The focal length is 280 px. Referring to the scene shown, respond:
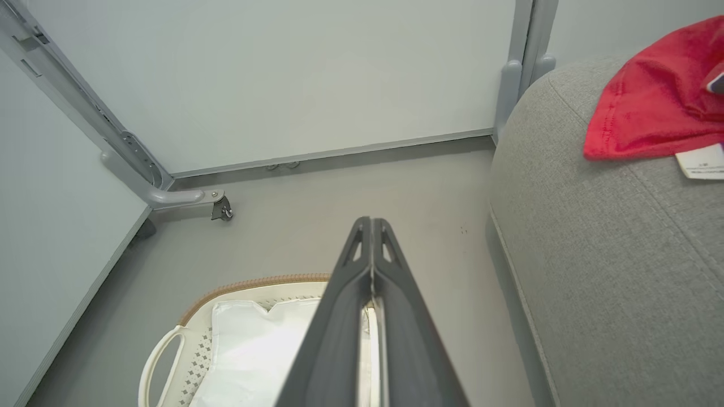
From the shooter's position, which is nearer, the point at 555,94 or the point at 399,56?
the point at 555,94

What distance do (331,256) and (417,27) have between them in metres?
0.51

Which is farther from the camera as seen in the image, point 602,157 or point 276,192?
point 276,192

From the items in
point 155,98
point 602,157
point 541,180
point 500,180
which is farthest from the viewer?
point 155,98

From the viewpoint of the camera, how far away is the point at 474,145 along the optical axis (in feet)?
2.60

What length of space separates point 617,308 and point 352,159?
74.9cm

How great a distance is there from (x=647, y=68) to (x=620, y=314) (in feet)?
0.74

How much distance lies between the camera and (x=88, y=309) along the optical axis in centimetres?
69.1

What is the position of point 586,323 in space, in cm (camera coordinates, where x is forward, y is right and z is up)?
(23.5, 19.6, -8.7)

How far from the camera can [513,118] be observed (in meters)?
0.39

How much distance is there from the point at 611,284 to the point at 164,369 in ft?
2.38

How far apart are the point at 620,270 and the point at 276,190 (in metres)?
0.80

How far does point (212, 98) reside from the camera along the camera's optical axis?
0.68 metres

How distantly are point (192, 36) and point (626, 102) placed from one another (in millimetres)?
750

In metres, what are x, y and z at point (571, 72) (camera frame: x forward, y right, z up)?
(0.322, 0.252, 0.181)

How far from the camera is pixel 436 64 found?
0.60 m

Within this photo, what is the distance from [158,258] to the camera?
76.8cm

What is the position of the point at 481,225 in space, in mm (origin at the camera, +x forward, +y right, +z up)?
(614, 265, -3)

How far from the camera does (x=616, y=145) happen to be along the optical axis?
0.22m

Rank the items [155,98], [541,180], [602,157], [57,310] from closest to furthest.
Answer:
1. [602,157]
2. [541,180]
3. [57,310]
4. [155,98]

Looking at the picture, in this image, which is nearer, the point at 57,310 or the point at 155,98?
the point at 57,310

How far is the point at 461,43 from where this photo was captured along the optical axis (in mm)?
565

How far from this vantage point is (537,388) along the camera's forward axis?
1.325ft
